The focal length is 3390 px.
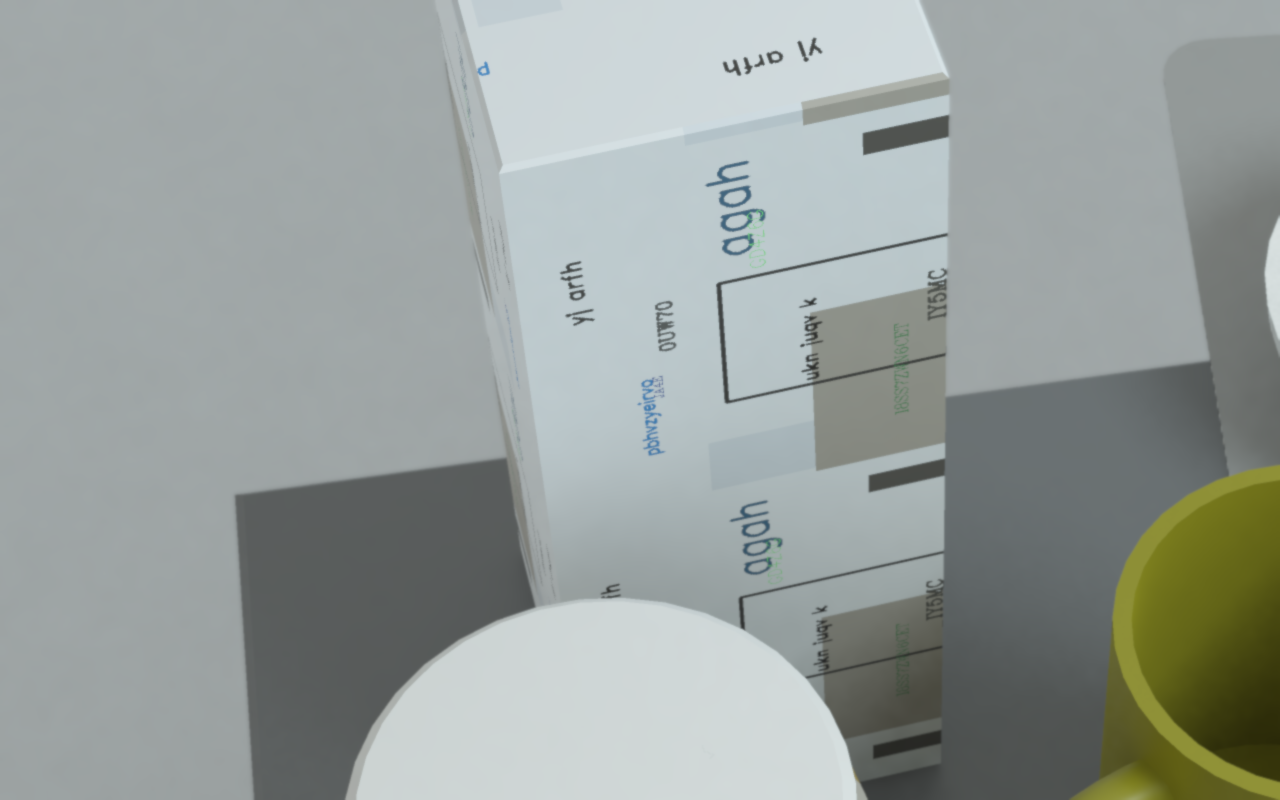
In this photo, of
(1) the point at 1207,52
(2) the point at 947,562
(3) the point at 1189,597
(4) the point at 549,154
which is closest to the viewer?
(4) the point at 549,154

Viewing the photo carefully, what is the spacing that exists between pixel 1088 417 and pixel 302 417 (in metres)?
1.24

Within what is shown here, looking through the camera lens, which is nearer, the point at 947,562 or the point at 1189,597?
the point at 1189,597

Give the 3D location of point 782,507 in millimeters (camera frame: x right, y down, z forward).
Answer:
(23, 18, 552)

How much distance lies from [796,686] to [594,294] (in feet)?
0.22

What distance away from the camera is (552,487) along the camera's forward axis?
534 millimetres

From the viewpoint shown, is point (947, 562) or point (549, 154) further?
point (947, 562)

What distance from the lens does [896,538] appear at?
1.856ft

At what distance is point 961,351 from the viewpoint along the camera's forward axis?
1878 mm

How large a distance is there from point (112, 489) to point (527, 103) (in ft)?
4.61

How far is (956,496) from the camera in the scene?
66.3 centimetres

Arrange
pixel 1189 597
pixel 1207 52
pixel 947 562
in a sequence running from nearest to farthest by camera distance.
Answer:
pixel 1189 597 → pixel 947 562 → pixel 1207 52

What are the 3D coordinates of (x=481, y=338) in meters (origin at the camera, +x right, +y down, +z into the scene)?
(-0.089, -0.035, 1.906)

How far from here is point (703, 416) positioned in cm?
52.8

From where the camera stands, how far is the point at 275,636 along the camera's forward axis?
653 mm

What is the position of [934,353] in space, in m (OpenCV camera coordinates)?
(0.046, -0.007, 0.529)

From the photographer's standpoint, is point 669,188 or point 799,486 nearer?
point 669,188

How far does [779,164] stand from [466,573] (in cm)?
19.3

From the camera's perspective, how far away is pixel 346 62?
2.04 metres

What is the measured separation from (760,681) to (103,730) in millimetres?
1288

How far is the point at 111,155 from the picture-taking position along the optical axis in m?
2.01

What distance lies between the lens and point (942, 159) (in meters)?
0.49

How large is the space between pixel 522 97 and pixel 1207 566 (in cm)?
15.8
